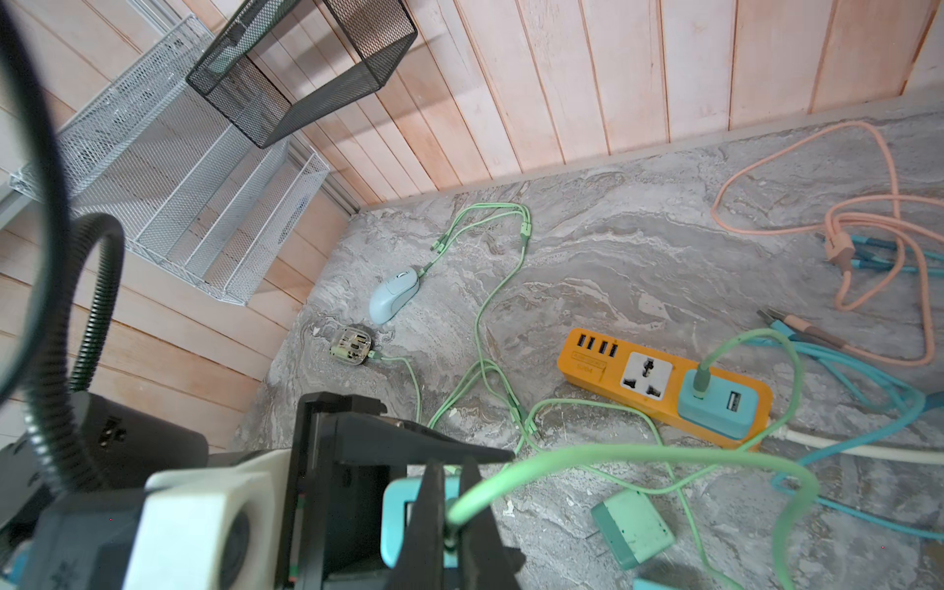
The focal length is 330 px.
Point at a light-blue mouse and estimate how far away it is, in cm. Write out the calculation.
Location: (395, 291)
Endpoints: (370, 316), (415, 271)
Size in the image = sqrt((415 - 370)^2 + (316 - 271)^2) = 64 px
True size ≈ 10.4 cm
Distance from the camera = focal length * true size / size in the image = 330 * 10.4 / 64 = 53.6 cm
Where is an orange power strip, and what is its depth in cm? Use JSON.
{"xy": [595, 359], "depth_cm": 32.7}
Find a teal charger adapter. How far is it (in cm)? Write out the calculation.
Location: (722, 410)
Endpoints: (709, 429), (725, 379)
Size in the image = sqrt((725 - 709)^2 + (429 - 379)^2) = 52 px
True size ≈ 3.8 cm
Distance from the camera = focal length * true size / size in the image = 330 * 3.8 / 52 = 24.1 cm
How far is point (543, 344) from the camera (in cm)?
40.0
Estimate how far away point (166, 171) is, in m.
0.56
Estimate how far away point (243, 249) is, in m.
0.64
